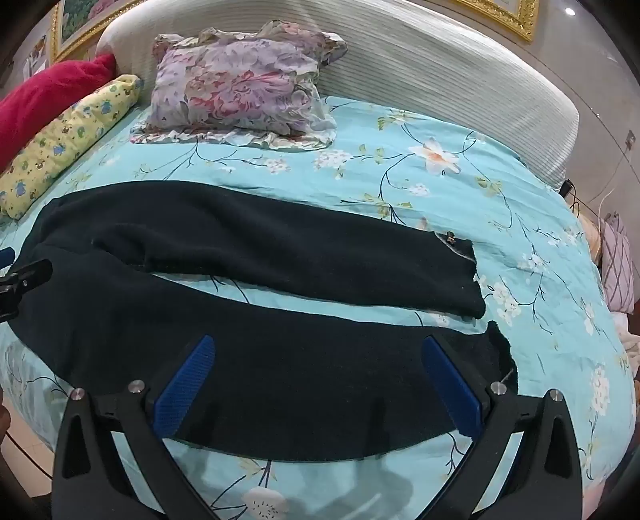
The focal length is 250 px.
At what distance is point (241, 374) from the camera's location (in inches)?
6.20

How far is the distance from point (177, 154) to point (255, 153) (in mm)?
149

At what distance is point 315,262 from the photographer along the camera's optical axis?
0.229 meters

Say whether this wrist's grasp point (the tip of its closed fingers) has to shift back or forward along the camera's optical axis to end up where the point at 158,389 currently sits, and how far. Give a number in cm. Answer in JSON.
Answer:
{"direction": "back", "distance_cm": 6.6}

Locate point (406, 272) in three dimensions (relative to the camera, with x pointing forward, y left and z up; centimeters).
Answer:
(22.7, -8.6, -0.8)

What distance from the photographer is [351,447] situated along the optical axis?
0.130 metres

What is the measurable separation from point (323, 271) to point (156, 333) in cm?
15.9

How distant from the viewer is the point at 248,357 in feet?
0.546

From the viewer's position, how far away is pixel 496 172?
0.378m

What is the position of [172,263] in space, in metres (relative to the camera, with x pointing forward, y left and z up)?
(0.219, 0.147, 0.000)

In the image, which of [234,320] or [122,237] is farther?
[122,237]

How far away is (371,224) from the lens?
26.4 centimetres

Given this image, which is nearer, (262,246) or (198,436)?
(198,436)

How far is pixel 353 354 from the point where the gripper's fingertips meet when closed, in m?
0.060

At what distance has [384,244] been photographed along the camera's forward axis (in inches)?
9.77

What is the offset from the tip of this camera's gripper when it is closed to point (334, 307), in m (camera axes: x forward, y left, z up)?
(0.082, -0.013, -0.001)

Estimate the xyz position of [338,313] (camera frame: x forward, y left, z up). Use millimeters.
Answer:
(207, -18, -42)

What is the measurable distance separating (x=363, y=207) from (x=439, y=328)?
164 mm

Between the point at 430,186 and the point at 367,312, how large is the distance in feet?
0.810

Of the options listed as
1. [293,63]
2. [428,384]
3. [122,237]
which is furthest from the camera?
[293,63]

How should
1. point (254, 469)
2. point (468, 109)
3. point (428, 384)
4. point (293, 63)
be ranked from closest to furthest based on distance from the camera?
point (254, 469)
point (428, 384)
point (293, 63)
point (468, 109)

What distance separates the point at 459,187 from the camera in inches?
13.71

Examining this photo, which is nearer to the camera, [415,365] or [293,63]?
[415,365]

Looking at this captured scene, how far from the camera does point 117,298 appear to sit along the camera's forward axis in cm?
17.7

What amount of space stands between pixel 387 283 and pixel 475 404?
0.163 metres

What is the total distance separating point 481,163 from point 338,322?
0.448m

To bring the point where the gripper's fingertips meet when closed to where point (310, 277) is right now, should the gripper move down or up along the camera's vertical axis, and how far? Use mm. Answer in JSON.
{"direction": "up", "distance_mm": 25}
